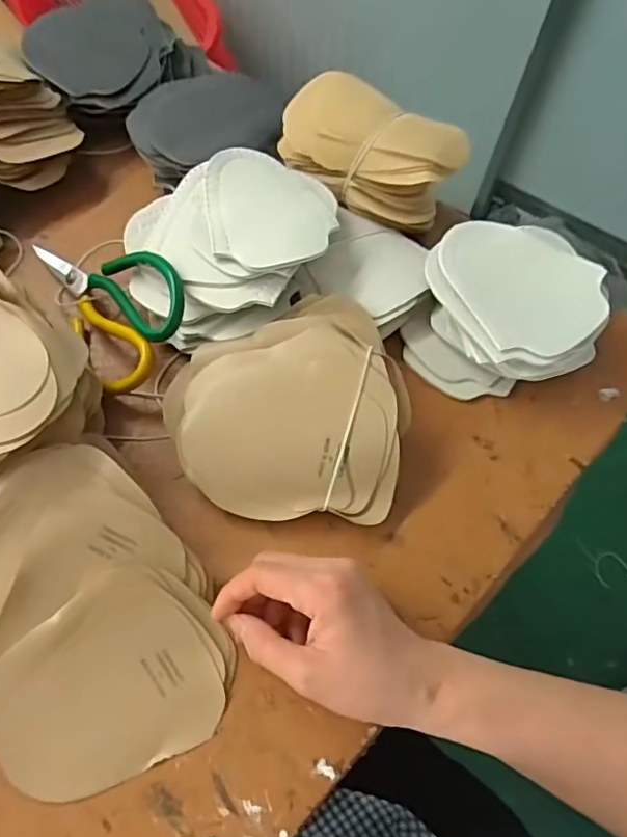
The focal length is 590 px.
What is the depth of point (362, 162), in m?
0.447
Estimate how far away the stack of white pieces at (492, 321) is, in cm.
44.7
